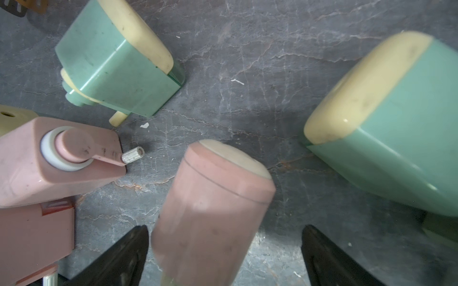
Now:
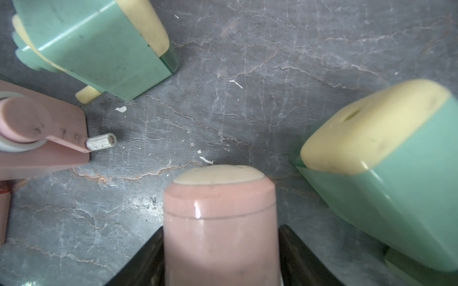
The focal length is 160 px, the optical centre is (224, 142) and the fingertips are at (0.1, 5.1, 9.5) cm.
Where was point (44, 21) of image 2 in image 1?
[81, 68]
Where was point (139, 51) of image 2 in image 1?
[150, 73]
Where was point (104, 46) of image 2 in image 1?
[123, 76]
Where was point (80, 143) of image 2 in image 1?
[117, 158]
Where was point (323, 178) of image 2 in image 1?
[328, 150]
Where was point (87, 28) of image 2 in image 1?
[109, 65]
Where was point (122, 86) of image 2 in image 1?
[141, 105]
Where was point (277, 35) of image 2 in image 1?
[269, 27]
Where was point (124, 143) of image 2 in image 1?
[151, 154]
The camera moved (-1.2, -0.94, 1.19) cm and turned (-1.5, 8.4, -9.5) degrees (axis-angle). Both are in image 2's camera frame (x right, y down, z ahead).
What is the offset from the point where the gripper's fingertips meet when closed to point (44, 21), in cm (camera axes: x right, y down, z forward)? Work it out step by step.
Match in image 1: (81, 68)
Lens distortion: small
Without the rotation = (81, 68) rotated by (1.5, -8.4, 9.5) degrees = (48, 22)
Shift in x = 48 - 44 = 4 px, too small to triangulate
Estimated depth ≈ 8.3 cm
Right of the camera ≈ -9.4 cm
Down from the camera ≈ -5.9 cm
Offset = (right, down, depth) - fingertips = (-9.4, -5.9, 8.3) - (0.1, 5.1, 9.5) = (-9.5, -11.0, -1.2) cm
Would the fingertips close on that exact spot? no
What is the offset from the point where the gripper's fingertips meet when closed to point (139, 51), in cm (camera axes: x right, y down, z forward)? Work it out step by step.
Match in image 1: (150, 73)
Lens distortion: small
Without the rotation = (150, 73) rotated by (1.5, -8.4, 9.5) degrees = (133, 48)
Shift in x = 133 - 139 = -6 px, too small to triangulate
Estimated depth ≈ 11.2 cm
Right of the camera ≈ -5.9 cm
Down from the camera ≈ -5.9 cm
Offset = (right, down, depth) - fingertips = (-5.9, -5.9, 11.2) - (0.1, 5.1, 9.5) = (-6.0, -11.0, 1.7) cm
Would the fingertips close on that exact spot? no
